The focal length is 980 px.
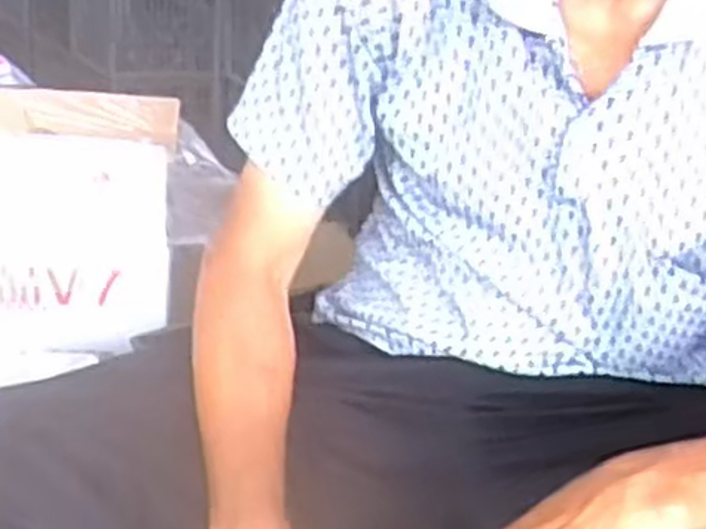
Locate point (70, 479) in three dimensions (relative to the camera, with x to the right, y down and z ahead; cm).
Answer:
(-21.1, 16.1, 71.4)

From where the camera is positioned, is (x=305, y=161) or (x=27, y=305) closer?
(x=305, y=161)

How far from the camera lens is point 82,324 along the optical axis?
1.369 m

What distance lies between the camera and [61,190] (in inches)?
50.54

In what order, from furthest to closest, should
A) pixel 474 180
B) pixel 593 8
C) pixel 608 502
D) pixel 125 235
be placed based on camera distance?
1. pixel 125 235
2. pixel 474 180
3. pixel 593 8
4. pixel 608 502

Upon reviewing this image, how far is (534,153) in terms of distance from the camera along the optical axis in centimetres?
75.7

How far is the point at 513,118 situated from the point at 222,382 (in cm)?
30.1

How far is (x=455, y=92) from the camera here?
0.763 meters

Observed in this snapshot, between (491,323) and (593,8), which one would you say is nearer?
(593,8)

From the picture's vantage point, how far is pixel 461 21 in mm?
740

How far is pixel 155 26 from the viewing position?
2743 mm

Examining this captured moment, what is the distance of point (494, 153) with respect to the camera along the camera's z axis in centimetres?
77.0

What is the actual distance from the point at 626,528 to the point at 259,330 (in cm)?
32.1

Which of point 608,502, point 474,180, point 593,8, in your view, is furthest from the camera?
point 474,180

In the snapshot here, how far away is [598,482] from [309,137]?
0.346m

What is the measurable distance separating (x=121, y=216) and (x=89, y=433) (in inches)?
24.77

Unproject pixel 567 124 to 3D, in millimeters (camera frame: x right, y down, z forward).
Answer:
(156, -102, 737)

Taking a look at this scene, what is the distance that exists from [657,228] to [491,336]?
0.157 meters

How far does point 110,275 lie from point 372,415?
24.69 inches

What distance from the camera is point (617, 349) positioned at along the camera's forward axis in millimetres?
801

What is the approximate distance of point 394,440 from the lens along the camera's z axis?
0.837 metres

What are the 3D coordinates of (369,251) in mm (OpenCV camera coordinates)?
(15, -11, 934)
